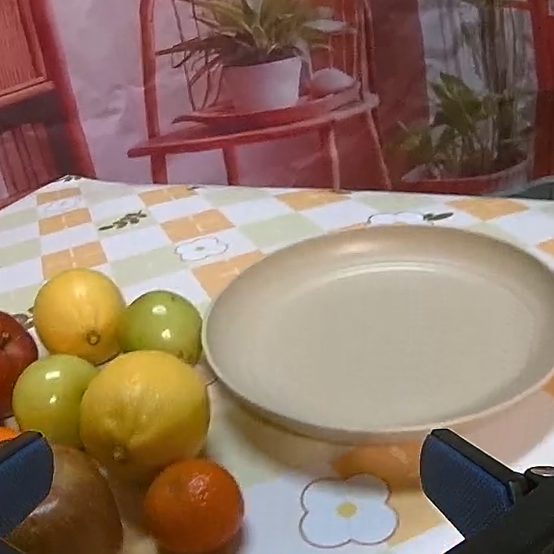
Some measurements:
For the big lemon to be centred across the width of the image, it must move to the right.
Shifting the big lemon seen at (x=144, y=414) onto where the brownish fruit seen at (x=72, y=523) is means going, along the camera's axes, 0.018 metres to the left, 0.029 metres down and 0.044 metres back.
